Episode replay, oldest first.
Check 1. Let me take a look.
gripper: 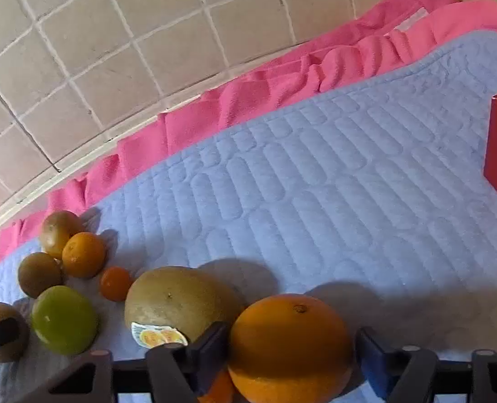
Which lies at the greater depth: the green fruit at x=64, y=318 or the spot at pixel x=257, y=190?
spot at pixel x=257, y=190
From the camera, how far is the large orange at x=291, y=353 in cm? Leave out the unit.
11
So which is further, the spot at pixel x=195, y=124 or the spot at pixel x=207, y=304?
spot at pixel x=195, y=124
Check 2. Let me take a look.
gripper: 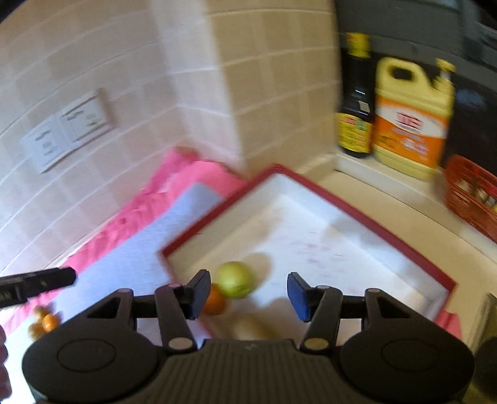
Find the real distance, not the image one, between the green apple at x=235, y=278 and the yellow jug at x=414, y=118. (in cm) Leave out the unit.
40
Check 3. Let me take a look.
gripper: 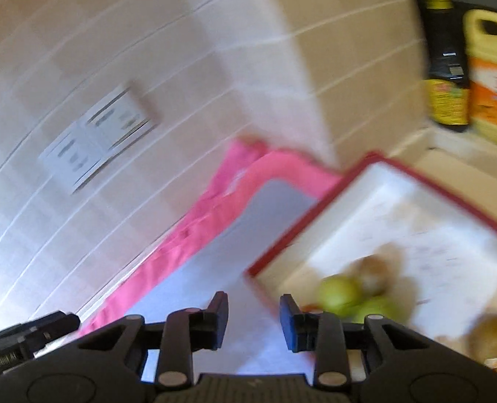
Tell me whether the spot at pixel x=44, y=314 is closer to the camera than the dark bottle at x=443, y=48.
nope
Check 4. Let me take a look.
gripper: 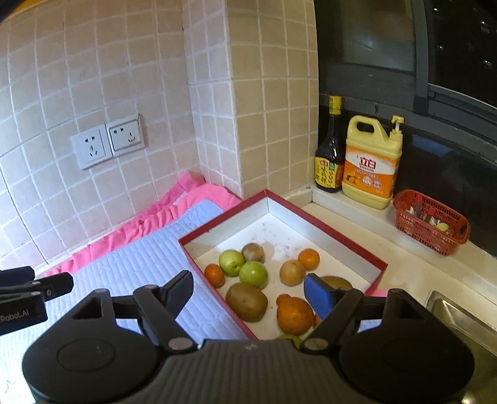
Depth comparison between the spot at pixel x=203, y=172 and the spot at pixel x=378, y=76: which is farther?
spot at pixel x=203, y=172
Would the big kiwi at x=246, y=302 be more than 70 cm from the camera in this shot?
nope
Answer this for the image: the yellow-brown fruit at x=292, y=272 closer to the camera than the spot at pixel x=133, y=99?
yep
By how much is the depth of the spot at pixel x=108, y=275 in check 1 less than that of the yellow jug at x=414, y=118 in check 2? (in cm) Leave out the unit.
8
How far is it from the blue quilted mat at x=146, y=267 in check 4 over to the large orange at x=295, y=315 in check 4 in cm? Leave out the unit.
33
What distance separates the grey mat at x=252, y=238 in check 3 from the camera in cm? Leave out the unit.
42
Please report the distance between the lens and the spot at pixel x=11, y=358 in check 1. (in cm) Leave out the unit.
22
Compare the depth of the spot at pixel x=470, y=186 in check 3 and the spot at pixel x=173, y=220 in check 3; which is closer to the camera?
spot at pixel x=470, y=186 in check 3
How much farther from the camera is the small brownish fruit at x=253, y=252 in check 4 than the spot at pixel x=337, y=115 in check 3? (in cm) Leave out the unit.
10
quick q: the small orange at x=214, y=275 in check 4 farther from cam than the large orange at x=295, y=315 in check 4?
yep
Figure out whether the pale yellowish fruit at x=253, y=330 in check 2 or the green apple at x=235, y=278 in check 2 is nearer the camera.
pale yellowish fruit
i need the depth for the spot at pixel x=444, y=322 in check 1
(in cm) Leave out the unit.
15
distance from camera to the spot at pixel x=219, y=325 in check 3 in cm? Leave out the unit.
10
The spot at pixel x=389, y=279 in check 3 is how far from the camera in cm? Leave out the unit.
27
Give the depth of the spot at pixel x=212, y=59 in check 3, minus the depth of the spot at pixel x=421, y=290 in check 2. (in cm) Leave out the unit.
18
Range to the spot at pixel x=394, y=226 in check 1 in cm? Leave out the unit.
19
